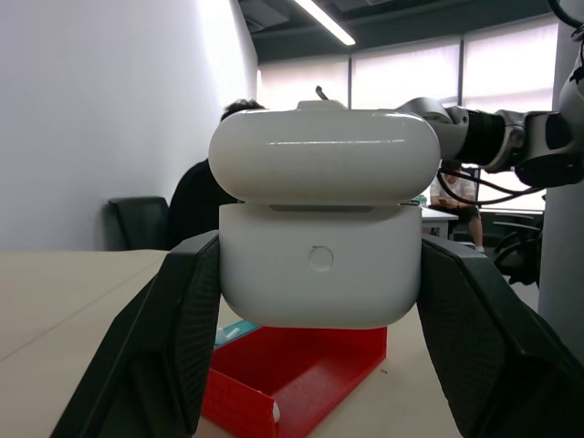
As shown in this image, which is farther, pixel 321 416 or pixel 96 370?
pixel 321 416

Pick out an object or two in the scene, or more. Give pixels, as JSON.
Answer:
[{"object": "seated person", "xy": [196, 195]}]

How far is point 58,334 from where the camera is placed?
0.406 m

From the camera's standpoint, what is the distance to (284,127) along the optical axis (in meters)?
0.079

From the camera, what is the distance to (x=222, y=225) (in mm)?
92

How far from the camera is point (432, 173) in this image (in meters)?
0.078

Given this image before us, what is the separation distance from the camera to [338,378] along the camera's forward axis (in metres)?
0.299

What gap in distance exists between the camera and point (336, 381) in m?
0.295

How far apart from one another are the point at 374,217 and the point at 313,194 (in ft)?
0.054

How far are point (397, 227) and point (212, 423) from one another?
0.215 metres

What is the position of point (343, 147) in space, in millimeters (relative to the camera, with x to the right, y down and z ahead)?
(11, -16, 77)

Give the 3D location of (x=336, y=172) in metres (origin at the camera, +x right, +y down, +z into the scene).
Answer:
(0.010, -0.010, 0.077)

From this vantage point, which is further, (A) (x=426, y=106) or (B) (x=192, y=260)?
(A) (x=426, y=106)

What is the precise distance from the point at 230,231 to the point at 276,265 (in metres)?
0.014

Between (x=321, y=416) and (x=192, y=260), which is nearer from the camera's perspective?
(x=192, y=260)

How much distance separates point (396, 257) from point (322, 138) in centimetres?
3.3

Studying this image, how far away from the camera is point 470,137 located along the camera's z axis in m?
0.363

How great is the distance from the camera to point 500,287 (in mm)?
66
